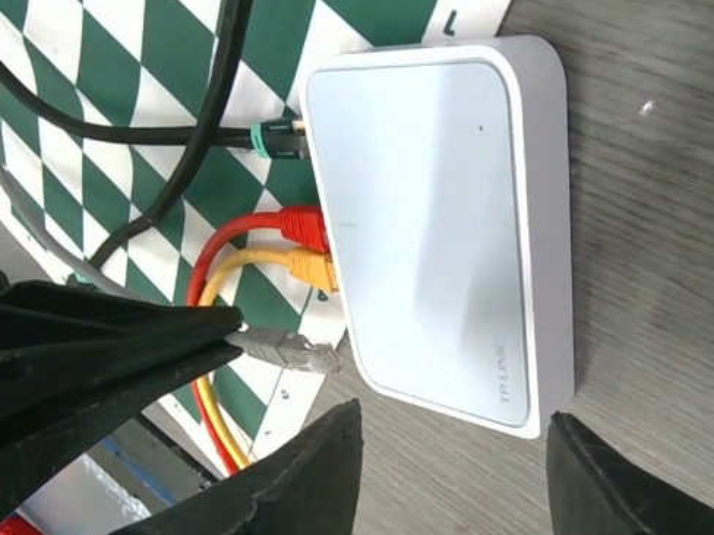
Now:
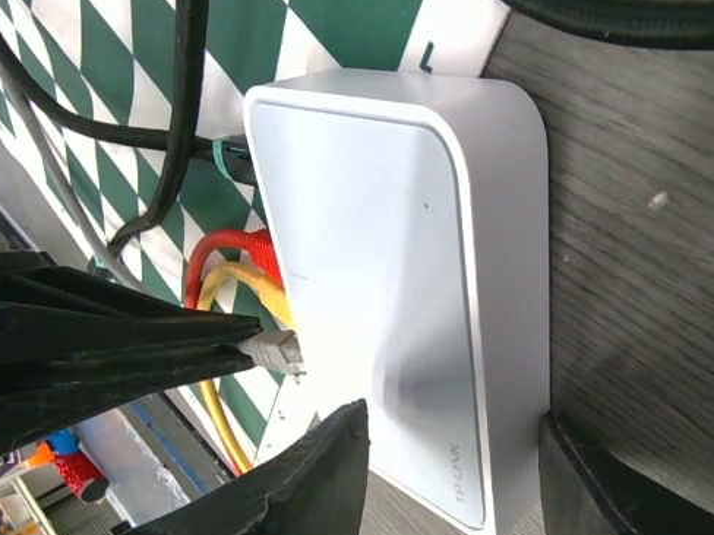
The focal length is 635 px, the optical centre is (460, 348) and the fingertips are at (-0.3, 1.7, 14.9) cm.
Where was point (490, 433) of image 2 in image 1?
[536, 330]
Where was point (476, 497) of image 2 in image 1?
[521, 392]
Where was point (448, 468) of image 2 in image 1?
[493, 371]
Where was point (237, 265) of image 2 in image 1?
[254, 249]
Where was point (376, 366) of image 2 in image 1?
[419, 294]
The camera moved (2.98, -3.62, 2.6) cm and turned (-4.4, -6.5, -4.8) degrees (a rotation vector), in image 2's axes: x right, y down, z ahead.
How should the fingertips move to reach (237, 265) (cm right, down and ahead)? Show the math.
Same point in image 1: (254, 249)
Lens distortion: small
Without the rotation = (254, 249) rotated by (4.4, 6.5, 4.8) degrees = (339, 188)
Shift in x = 339 - 237 = 102 px
Pixels from centre = 339 - 460 = -121 px
Depth = (focal length · move right - pixels from centre · move ahead) / shift = (635 · 2.98 - (-121) · 2.6) / 102 = (1892.3 - (-314.6)) / 102 = 2206.9 / 102 = 21.6 cm
Right of the camera = (x - centre x) · depth / focal length = (237 - 460) · 21.6 / 635 = -7.6 cm
Down from the camera = (y - centre y) · depth / focal length = (265 - 348) · 21.6 / 635 = -2.8 cm
Offset = (right, down, depth) - fingertips = (-7.6, -2.8, 21.6) - (-0.3, 1.7, 14.9) = (-7.3, -4.5, 6.7) cm
Would closing now pinch that exact spot? no
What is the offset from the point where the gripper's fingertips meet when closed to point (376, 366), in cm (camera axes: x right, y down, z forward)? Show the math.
Same point in image 1: (419, 294)
Lens distortion: small
Without the rotation = (419, 294) rotated by (4.4, 6.5, 4.8) degrees = (498, 244)
Shift in x = 498 - 376 = 122 px
Pixels from centre = 498 - 460 = 38 px
Depth = (focal length · move right - pixels from centre · move ahead) / shift = (635 · 2.98 - 38 · 2.6) / 122 = (1892.3 - 98.8) / 122 = 1793.5 / 122 = 14.7 cm
Right of the camera = (x - centre x) · depth / focal length = (376 - 460) · 14.7 / 635 = -1.9 cm
Down from the camera = (y - centre y) · depth / focal length = (366 - 348) · 14.7 / 635 = 0.4 cm
Offset = (right, down, depth) - fingertips = (-1.9, 0.4, 14.7) - (-0.3, 1.7, 14.9) = (-1.6, -1.3, -0.2) cm
Would closing now pinch that exact spot? maybe
